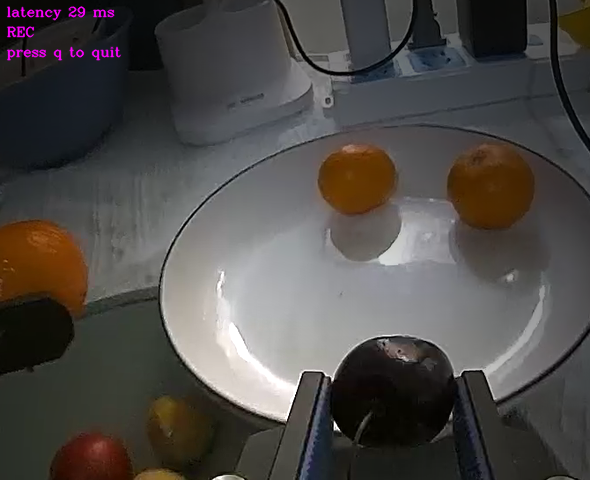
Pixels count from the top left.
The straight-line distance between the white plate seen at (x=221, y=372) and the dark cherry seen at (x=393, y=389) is 0.087 metres.
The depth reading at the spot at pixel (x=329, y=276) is 0.232 metres.
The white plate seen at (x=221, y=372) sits 0.181 metres from the camera.
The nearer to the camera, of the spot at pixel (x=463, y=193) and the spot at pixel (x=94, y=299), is the spot at pixel (x=463, y=193).
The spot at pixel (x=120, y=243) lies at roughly 0.300 metres from the camera.
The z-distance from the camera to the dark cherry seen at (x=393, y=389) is 0.108 metres.
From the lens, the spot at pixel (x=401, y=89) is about 0.324 metres away.
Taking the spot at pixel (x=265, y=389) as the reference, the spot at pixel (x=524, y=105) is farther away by 0.130 metres.
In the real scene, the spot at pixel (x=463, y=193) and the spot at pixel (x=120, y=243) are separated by 0.190 metres, point to point.
